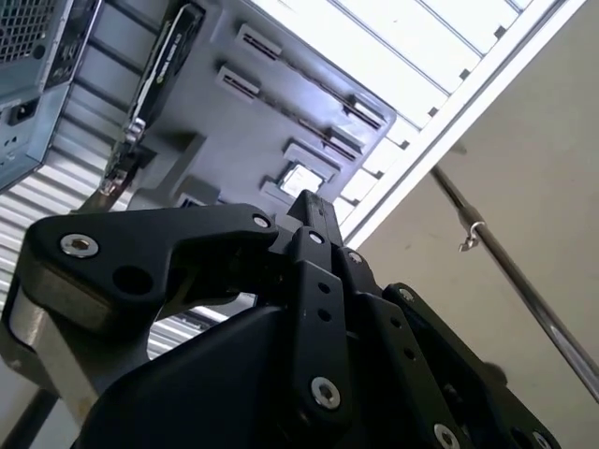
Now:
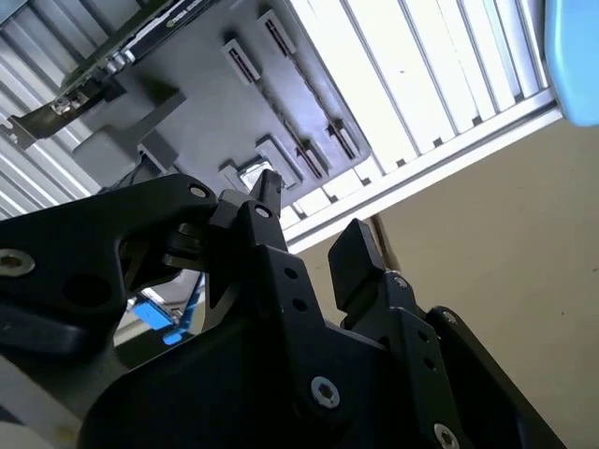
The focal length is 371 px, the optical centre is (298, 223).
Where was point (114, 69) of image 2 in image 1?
[134, 138]
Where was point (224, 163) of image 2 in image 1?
[261, 181]
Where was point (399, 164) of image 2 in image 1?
[431, 113]
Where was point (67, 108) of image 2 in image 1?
[113, 187]
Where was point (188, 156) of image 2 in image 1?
[228, 187]
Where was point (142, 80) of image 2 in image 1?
[166, 138]
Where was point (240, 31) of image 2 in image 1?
[226, 57]
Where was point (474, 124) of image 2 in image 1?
[498, 37]
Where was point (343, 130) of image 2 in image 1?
[357, 105]
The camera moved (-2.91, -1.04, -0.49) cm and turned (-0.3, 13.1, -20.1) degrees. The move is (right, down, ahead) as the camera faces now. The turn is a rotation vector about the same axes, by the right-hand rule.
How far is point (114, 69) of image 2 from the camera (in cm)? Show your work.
Match in image 1: (134, 138)
Lens distortion: small
Corrected for the turn = (134, 138) rotated by (0.3, -13.1, 20.1) degrees = (68, 51)
Shift in x = 68 - 114 = -46 px
Pixels from centre = 68 - 298 = -230 px
Depth = (focal length * move right - pixels from centre * move ahead) / shift = (371 * (-2.91) - (-230) * (-0.49)) / (-46) = (-1079.61 - 112.7) / (-46) = -1192.31 / (-46) = 25.9 cm
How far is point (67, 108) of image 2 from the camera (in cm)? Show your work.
Match in image 1: (113, 187)
Lens distortion: small
Corrected for the turn = (113, 187) rotated by (0.3, -13.1, 20.1) degrees = (22, 92)
Shift in x = 22 - 67 = -45 px
Pixels from centre = 22 - 298 = -276 px
Depth = (focal length * move right - pixels from centre * move ahead) / shift = (371 * (-2.91) - (-276) * (-0.49)) / (-45) = (-1079.61 - 135.24) / (-45) = -1214.85 / (-45) = 27.0 cm
